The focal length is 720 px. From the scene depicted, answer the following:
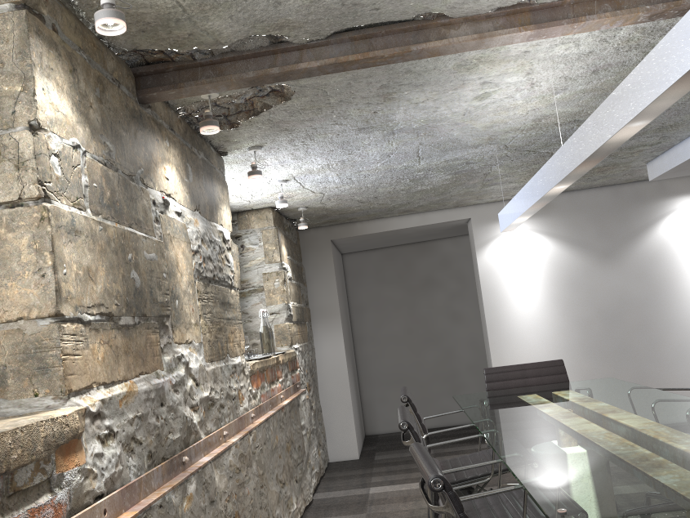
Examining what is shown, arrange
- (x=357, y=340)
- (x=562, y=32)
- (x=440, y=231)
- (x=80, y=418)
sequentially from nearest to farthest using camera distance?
(x=80, y=418) < (x=562, y=32) < (x=440, y=231) < (x=357, y=340)

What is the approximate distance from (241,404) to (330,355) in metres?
3.32

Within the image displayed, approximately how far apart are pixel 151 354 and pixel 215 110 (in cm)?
126

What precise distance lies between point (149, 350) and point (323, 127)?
5.43ft

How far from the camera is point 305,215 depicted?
5996 mm

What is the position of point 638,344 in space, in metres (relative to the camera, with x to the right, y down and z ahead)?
(2.58, 0.75, 6.44)

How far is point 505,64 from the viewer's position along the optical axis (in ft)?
9.73

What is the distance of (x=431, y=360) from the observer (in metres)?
7.90

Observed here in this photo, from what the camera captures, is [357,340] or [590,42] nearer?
[590,42]

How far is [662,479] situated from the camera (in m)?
1.80

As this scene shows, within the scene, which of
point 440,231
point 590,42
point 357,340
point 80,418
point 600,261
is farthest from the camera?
point 357,340

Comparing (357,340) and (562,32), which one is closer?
(562,32)

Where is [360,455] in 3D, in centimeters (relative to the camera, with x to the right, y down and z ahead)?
(14, 183, 669)

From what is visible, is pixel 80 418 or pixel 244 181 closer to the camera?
pixel 80 418

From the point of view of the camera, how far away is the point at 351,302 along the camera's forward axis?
801 centimetres

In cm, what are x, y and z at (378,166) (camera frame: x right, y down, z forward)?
(21, -57, 451)

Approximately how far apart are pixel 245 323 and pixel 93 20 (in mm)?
3426

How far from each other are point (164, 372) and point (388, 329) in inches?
226

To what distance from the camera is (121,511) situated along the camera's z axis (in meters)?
1.76

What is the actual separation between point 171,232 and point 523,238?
4.55 meters

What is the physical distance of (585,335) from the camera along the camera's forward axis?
648 centimetres

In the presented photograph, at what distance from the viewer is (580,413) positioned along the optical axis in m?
3.02

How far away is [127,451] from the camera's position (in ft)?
6.34
